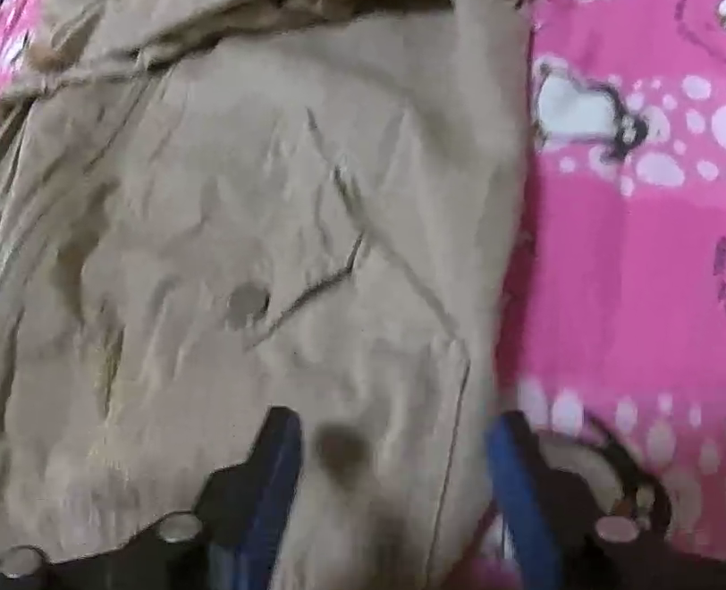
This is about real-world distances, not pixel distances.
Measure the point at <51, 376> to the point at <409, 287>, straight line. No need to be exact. 0.14 metres
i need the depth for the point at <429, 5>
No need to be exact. 0.24 metres
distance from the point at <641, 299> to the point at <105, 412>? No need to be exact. 0.18 metres
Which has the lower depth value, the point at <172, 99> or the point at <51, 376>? The point at <51, 376>
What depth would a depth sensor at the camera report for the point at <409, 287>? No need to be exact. 0.16 metres
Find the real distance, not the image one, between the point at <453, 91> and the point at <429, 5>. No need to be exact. 0.08 metres
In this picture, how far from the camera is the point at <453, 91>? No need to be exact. 0.20 metres
